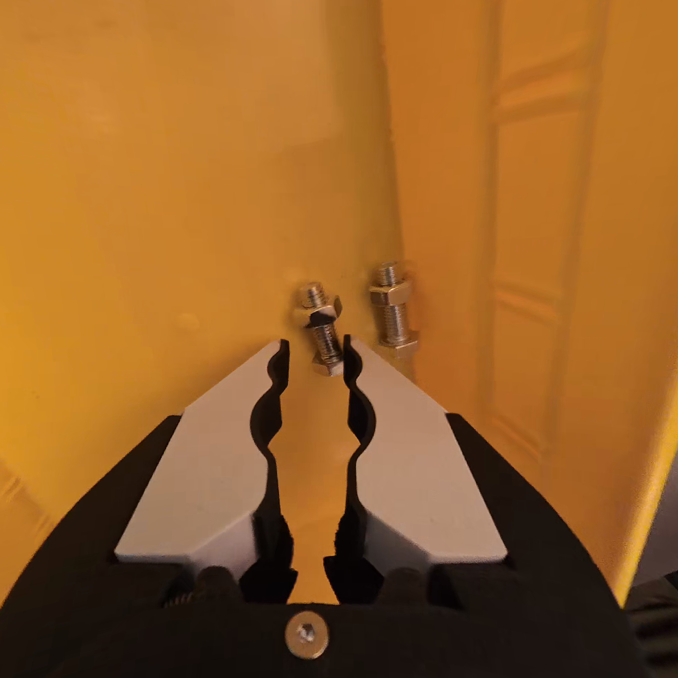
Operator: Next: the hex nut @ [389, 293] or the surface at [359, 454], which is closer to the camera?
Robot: The surface at [359, 454]
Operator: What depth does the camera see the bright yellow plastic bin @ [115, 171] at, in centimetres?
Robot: 12.2 centimetres
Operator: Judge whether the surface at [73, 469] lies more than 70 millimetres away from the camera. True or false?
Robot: True
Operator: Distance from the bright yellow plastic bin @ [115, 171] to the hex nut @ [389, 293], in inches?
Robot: 4.0 inches
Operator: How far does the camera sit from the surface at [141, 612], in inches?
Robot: 2.0 inches
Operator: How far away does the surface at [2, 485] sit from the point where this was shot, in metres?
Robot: 0.134 metres
